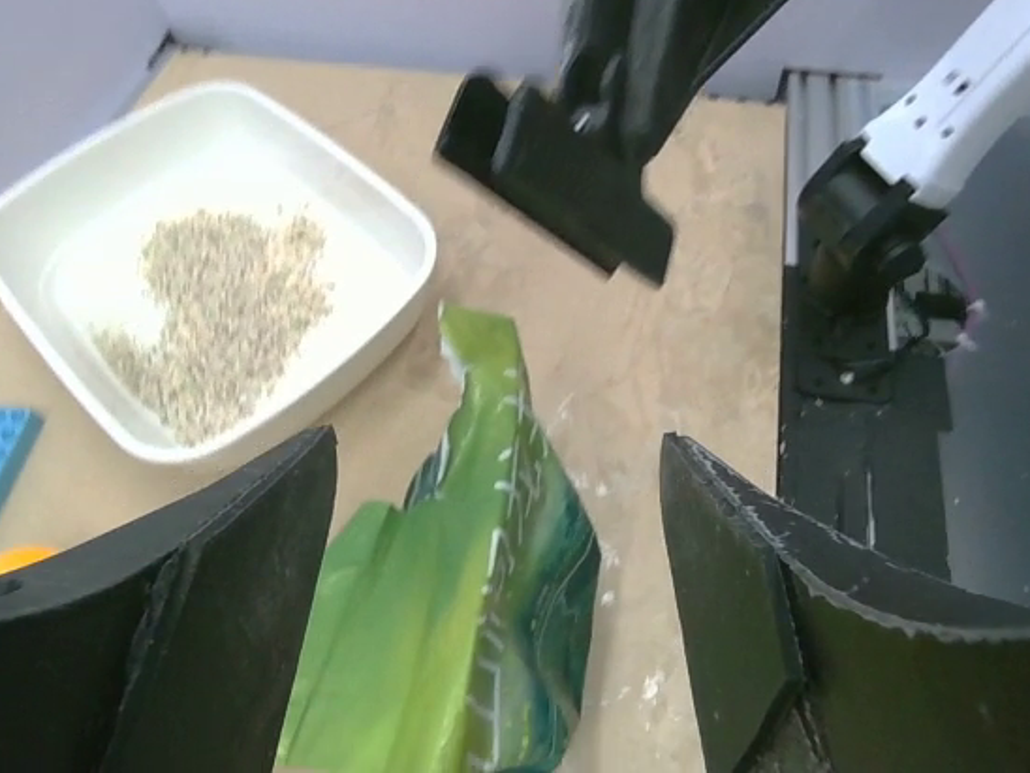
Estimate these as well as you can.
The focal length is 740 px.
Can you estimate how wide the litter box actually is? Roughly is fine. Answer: around 0.28 m
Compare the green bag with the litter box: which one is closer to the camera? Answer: the green bag
